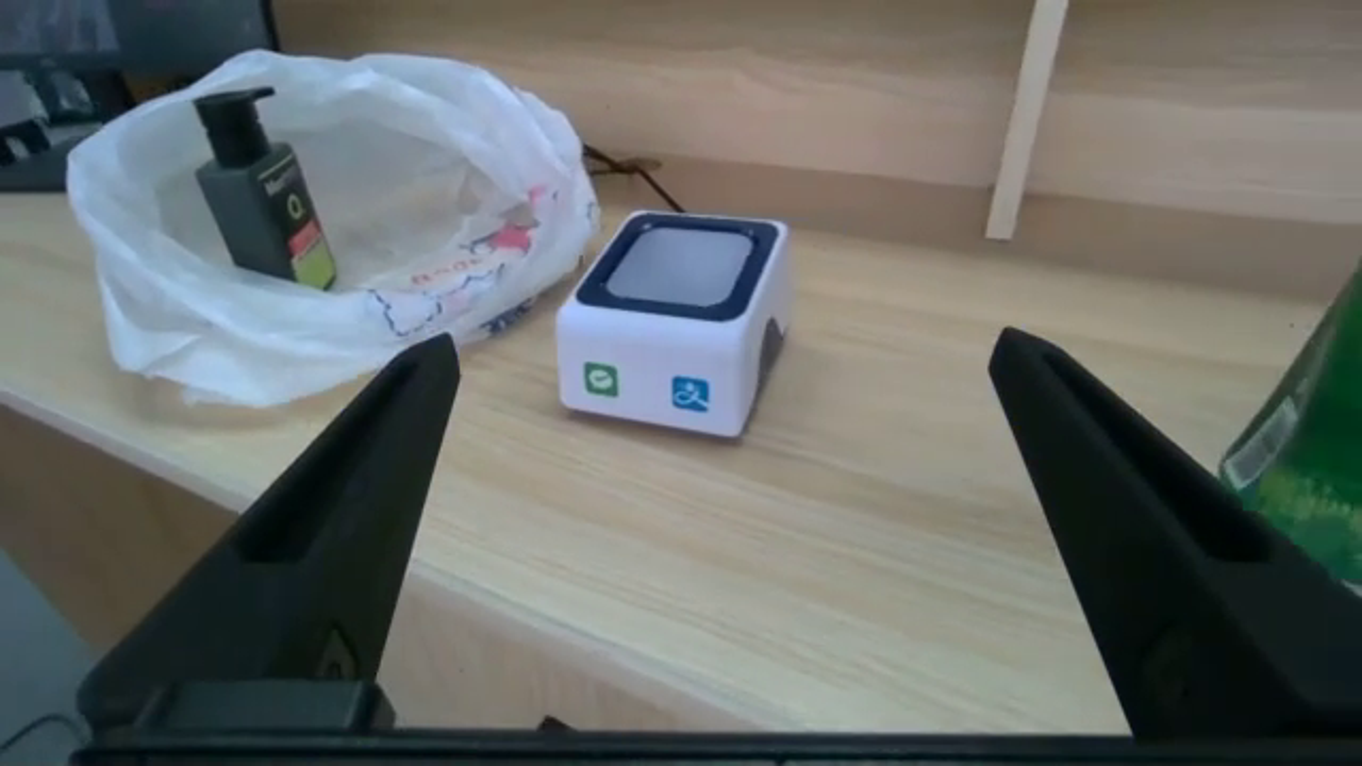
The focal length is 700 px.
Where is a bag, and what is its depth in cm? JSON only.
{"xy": [437, 152], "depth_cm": 54.2}
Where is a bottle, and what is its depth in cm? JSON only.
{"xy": [252, 184], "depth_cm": 41.2}
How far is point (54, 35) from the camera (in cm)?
71.0
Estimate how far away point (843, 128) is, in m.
0.592
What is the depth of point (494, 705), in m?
0.304
